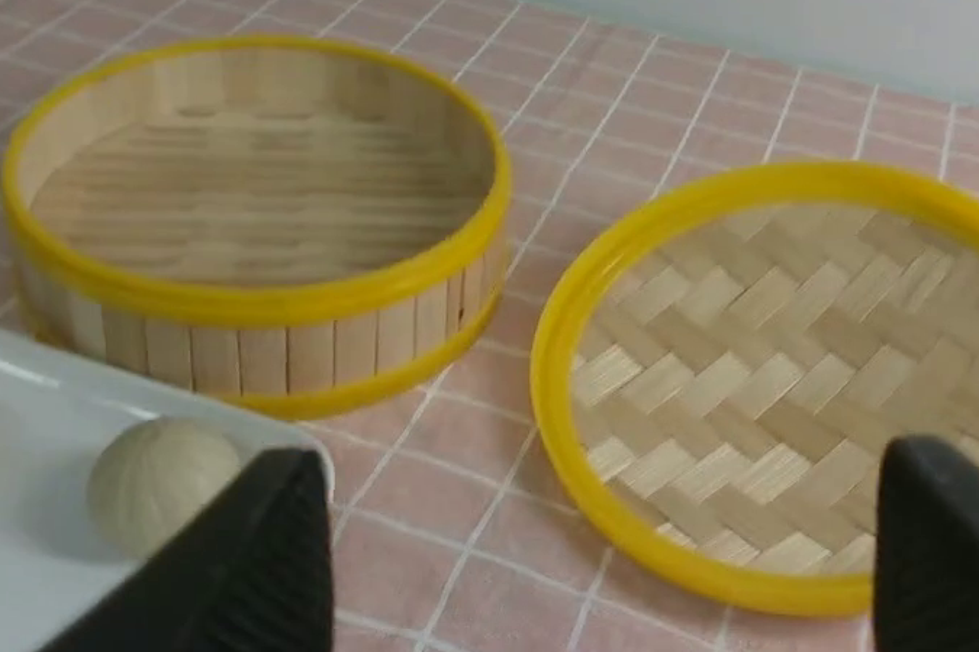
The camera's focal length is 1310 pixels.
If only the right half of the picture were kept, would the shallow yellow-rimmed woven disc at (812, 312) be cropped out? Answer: No
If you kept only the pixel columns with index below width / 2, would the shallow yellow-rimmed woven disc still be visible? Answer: No
